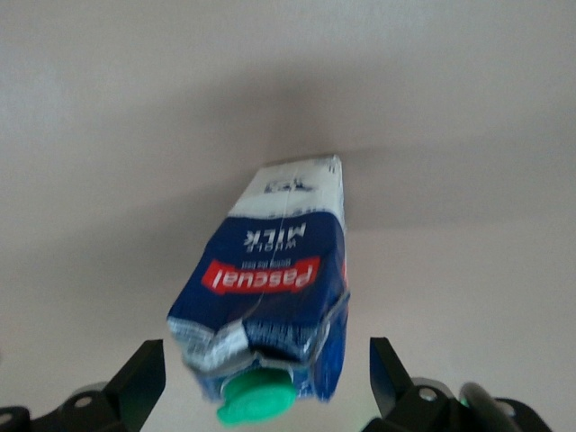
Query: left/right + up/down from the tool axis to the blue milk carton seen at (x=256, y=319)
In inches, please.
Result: left: 0.1, up: 0.9
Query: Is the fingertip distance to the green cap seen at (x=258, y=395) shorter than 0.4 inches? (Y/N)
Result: N.
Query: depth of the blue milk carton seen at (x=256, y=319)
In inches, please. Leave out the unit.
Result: 5.4
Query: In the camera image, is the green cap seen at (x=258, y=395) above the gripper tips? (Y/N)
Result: N.
